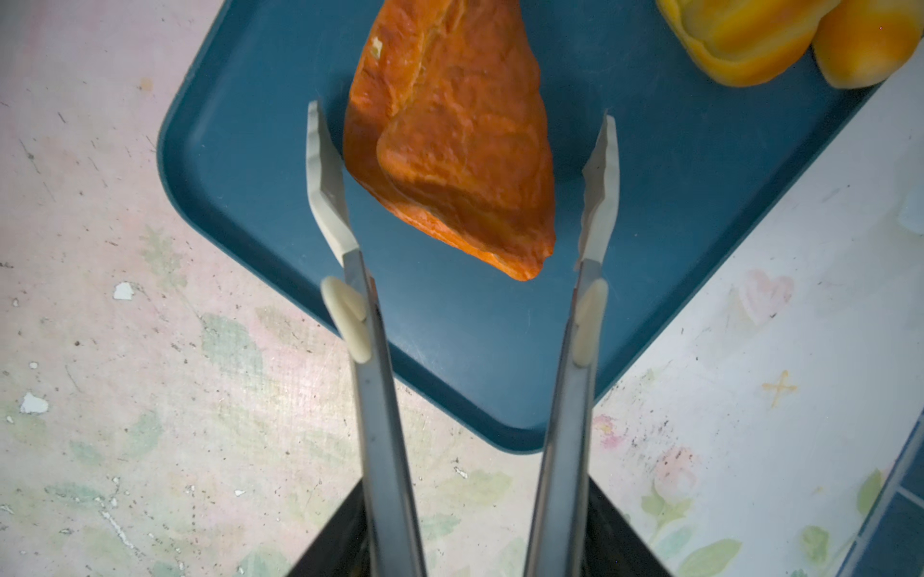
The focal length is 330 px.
How is the brown flat pastry positioned relative to the camera? Give its x, y, z in millimeters, where the axes are x right, y down, z forward.
(-6, -58, 125)
